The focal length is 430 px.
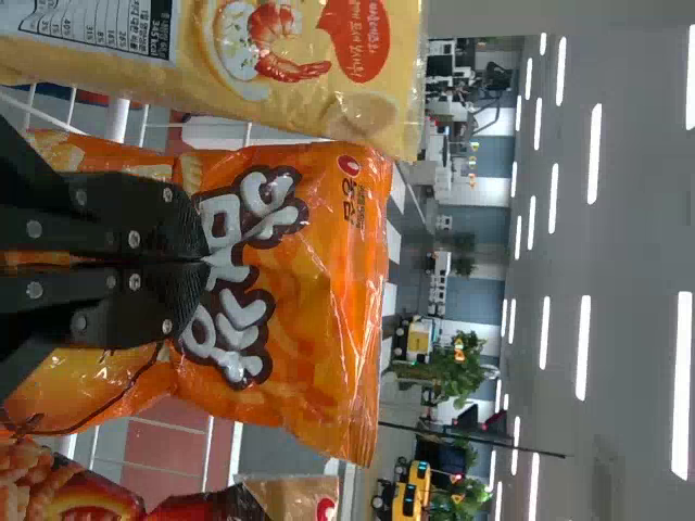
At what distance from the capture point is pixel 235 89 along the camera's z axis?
0.649ft

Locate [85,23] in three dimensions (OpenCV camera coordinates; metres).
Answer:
(-0.117, -0.103, 0.186)

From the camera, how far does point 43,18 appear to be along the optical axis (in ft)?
0.608

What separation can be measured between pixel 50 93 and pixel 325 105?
175mm

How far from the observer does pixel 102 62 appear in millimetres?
190

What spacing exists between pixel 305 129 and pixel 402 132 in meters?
0.049

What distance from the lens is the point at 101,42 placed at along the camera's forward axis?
18.7 cm

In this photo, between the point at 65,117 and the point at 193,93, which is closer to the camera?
the point at 193,93

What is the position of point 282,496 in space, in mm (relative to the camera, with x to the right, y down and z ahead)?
(-35, 120, 212)

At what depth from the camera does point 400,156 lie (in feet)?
0.737

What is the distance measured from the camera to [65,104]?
262 mm

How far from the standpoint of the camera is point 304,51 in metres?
0.197

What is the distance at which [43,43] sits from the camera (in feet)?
0.613

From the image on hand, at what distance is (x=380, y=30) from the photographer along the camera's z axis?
20.5 cm

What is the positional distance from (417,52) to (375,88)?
30 millimetres

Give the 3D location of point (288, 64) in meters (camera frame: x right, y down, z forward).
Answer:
(-0.029, -0.089, 0.196)

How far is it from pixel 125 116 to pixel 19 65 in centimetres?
9.1

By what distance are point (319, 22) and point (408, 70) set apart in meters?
0.048

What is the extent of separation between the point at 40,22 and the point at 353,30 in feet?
0.451
